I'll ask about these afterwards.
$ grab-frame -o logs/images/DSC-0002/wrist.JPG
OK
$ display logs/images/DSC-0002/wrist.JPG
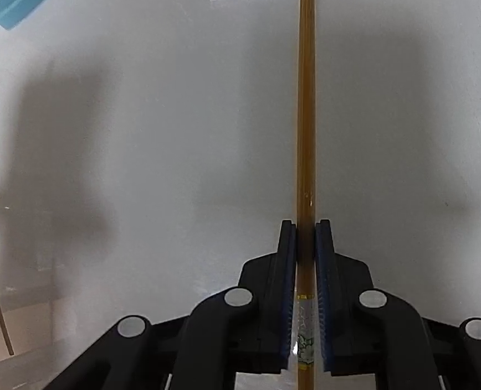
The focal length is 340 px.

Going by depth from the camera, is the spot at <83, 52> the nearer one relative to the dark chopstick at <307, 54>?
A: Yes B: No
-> B
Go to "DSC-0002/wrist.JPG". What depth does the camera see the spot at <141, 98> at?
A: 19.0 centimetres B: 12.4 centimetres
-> A
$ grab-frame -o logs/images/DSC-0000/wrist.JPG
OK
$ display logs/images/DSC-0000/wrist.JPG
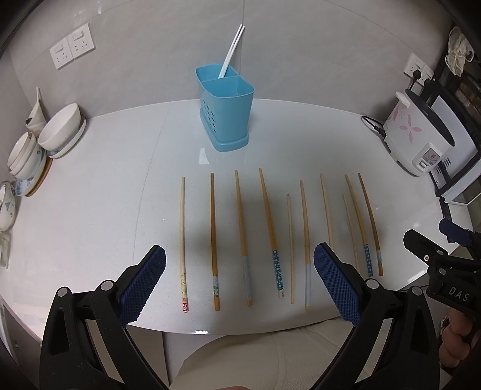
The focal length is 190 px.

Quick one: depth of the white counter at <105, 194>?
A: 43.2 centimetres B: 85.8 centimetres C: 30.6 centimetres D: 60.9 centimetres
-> C
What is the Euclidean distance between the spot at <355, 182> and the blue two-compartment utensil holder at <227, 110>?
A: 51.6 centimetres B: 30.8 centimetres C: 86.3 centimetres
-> B
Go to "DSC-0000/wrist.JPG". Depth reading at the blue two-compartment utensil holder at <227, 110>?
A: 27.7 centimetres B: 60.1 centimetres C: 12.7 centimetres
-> A
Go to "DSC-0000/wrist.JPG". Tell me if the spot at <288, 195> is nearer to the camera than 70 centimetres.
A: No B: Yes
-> B
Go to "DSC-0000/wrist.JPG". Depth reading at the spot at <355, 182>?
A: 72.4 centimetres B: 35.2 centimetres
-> B
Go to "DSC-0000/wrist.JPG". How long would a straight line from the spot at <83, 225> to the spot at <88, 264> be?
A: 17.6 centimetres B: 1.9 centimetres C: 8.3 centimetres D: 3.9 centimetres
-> C
